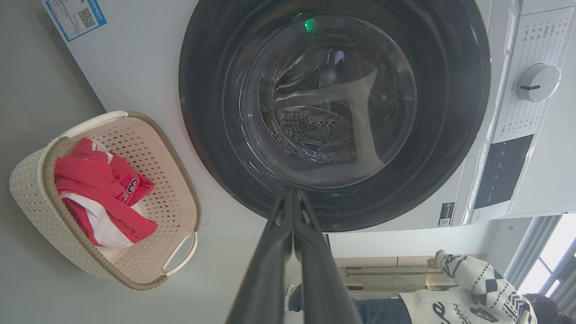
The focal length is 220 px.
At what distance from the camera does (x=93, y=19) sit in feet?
1.033

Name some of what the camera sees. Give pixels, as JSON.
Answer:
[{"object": "bright window", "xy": [549, 265]}, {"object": "person", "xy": [468, 288]}]

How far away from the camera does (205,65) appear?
0.311 metres

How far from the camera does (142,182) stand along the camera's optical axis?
1.367 feet

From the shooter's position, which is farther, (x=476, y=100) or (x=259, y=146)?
(x=259, y=146)

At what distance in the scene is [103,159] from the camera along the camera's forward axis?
341 mm

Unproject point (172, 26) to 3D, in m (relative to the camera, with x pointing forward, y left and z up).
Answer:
(0.310, 0.168, 0.192)

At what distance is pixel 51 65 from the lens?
1.143 ft

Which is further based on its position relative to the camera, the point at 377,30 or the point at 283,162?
the point at 283,162

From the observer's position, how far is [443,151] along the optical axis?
334mm

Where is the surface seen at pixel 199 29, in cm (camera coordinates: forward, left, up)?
(28.5, 11.7, 17.1)

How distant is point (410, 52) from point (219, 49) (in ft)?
0.884

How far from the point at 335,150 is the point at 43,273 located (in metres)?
0.507

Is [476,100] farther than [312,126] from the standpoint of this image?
No

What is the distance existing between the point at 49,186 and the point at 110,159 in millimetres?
160

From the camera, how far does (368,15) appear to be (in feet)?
0.948

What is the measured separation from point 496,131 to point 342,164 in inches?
9.76

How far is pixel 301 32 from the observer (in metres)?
0.319
